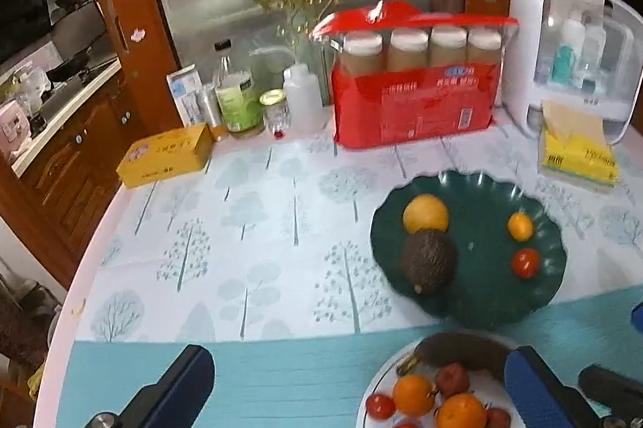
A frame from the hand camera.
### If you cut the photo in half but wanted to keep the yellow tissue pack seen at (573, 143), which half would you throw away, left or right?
left

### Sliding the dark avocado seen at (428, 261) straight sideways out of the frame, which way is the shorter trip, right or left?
right

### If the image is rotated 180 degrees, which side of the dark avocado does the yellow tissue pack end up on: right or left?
left

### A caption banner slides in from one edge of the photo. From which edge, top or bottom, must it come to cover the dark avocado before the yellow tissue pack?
bottom

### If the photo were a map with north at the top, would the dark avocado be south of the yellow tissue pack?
yes

